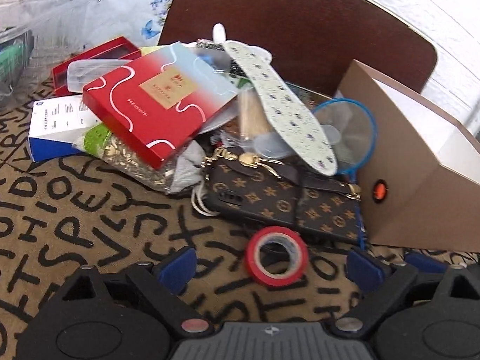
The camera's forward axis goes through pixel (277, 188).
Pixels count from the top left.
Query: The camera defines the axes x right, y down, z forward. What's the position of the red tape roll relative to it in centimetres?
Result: 1.1, 3.9, 19.4
